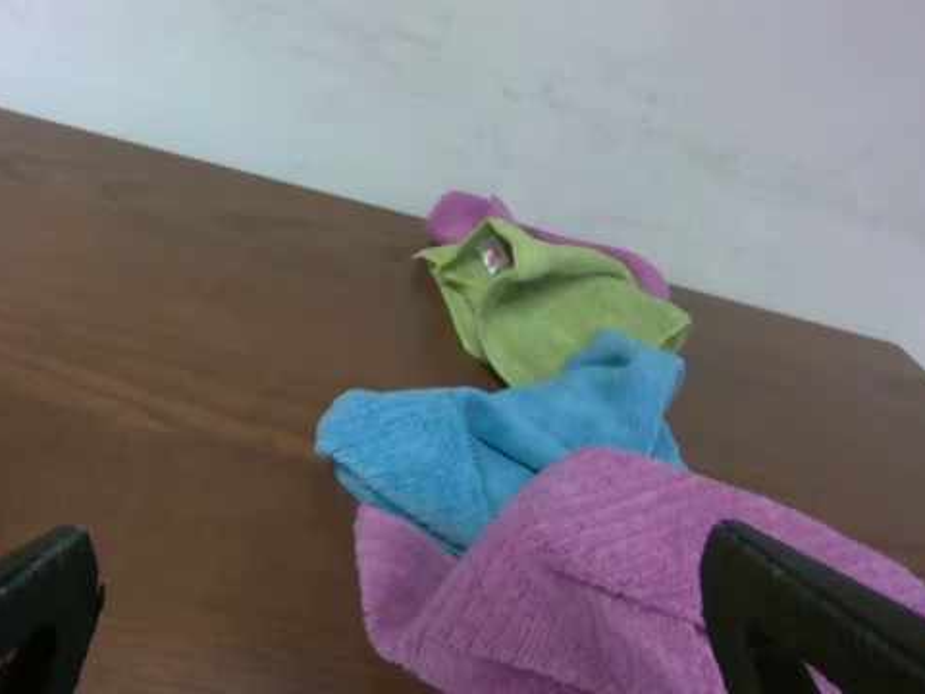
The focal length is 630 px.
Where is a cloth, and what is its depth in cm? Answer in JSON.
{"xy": [436, 452], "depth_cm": 28.5}
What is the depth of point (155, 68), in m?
0.578
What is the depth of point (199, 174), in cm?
57.2
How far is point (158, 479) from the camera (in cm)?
29.7
